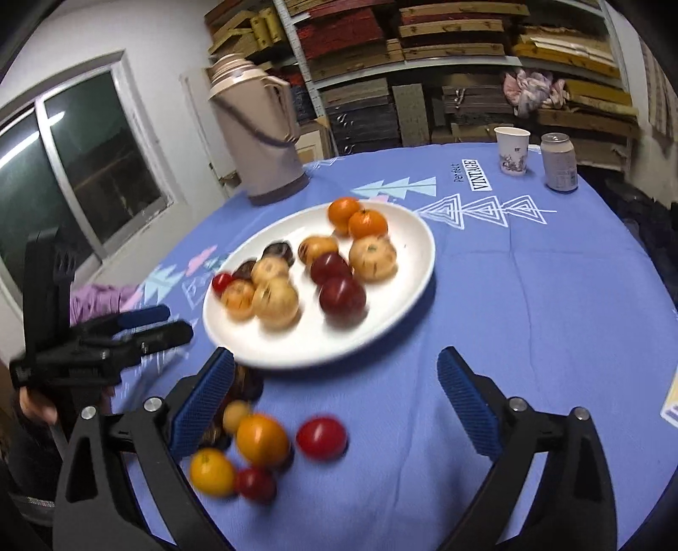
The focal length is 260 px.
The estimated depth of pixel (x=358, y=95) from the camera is 1171 mm.
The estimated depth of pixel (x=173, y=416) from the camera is 62 mm.
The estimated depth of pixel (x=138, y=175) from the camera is 1121 mm.
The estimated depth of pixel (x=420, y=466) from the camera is 125 mm.
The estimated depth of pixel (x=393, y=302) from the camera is 229 mm.
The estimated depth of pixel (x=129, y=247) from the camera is 1060 mm.
